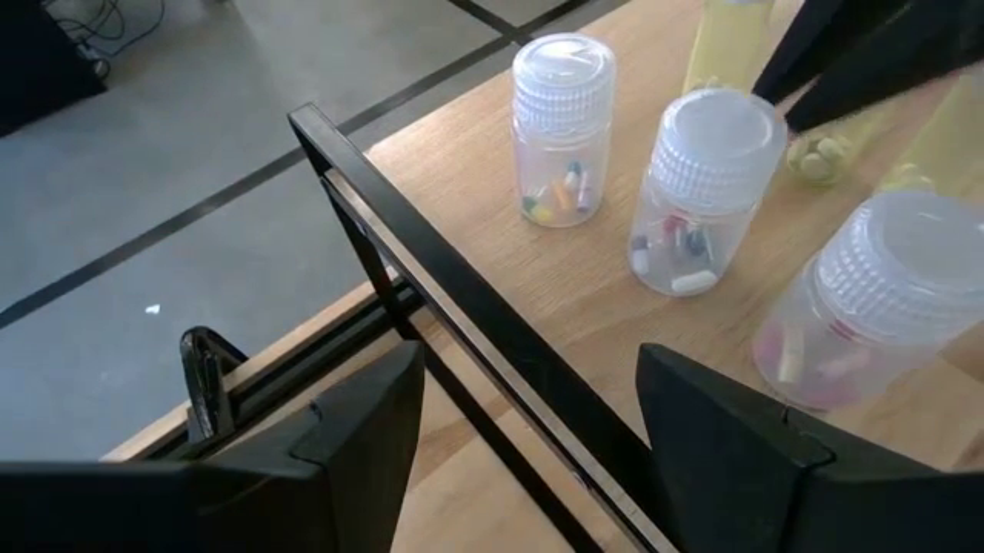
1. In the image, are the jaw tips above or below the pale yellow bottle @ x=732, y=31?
below
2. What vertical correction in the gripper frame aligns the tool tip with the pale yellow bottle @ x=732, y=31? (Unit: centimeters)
up by 8.0
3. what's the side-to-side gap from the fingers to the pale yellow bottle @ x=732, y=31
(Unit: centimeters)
right by 7.7
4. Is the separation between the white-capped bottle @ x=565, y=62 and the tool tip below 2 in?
no
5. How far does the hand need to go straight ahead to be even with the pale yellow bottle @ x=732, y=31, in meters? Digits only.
0.107
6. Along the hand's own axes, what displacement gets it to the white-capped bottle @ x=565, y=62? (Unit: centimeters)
right by 1.1; up by 6.7; forward by 6.9
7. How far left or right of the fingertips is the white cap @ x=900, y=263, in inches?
right by 3.1
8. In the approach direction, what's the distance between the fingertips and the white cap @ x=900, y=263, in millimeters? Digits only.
6
